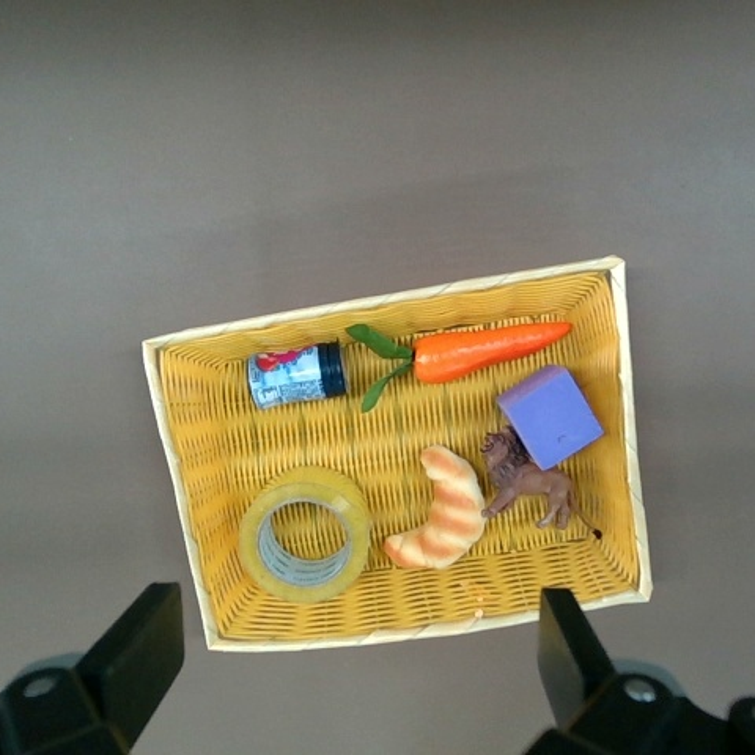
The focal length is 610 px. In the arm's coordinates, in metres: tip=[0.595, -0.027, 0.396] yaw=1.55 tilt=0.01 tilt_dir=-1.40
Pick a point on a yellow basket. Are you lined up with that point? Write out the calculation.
Yellow basket: pixel (225, 447)
Spot straight below the gripper: (396, 394)
Gap right in the image ≈ -0.157 m
Gap up in the image ≈ -0.047 m
Image right, in the arm's axes = (cos(yaw), sin(yaw)) = (cos(1.55), sin(1.55)) = (0.021, 1.000)
Image up, in the arm's axes = (-sin(yaw), cos(yaw)) = (-1.000, 0.021)
Move = gap right * image right + gap up * image up = -0.157 * (0.021, 1.000) + (-0.047) * (-1.000, 0.021) = (0.044, -0.158) m
Target = tip + move = (0.595, -0.027) + (0.044, -0.158) = (0.639, -0.185) m
Length of the move = sqrt(0.044^2 + (-0.158)^2) = 0.164 m
Lined up (within 0.02 m)? 0.164 >= 0.02, so no
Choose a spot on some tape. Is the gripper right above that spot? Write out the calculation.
Tape: pixel (293, 578)
Spot straight below the gripper: (396, 394)
Gap right in the image ≈ -0.096 m
Gap up in the image ≈ -0.164 m
Image right, in the arm's axes = (cos(yaw), sin(yaw)) = (cos(1.55), sin(1.55)) = (0.021, 1.000)
Image up, in the arm's axes = (-sin(yaw), cos(yaw)) = (-1.000, 0.021)
Move = gap right * image right + gap up * image up = -0.096 * (0.021, 1.000) + (-0.164) * (-1.000, 0.021) = (0.162, -0.099) m
Target = tip + move = (0.595, -0.027) + (0.162, -0.099) = (0.757, -0.126) m
Length of the move = sqrt(0.162^2 + (-0.099)^2) = 0.190 m
Lined up (within 0.02 m)? 0.190 >= 0.02, so no
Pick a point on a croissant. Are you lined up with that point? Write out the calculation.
Croissant: pixel (456, 522)
Spot straight below the gripper: (396, 394)
Gap right in the image ≈ 0.051 m
Gap up in the image ≈ -0.109 m
Image right, in the arm's axes = (cos(yaw), sin(yaw)) = (cos(1.55), sin(1.55)) = (0.021, 1.000)
Image up, in the arm's axes = (-sin(yaw), cos(yaw)) = (-1.000, 0.021)
Move = gap right * image right + gap up * image up = 0.051 * (0.021, 1.000) + (-0.109) * (-1.000, 0.021) = (0.110, 0.049) m
Target = tip + move = (0.595, -0.027) + (0.110, 0.049) = (0.705, 0.022) m
Length of the move = sqrt(0.110^2 + 0.049^2) = 0.120 m
Lined up (within 0.02 m)? 0.120 >= 0.02, so no
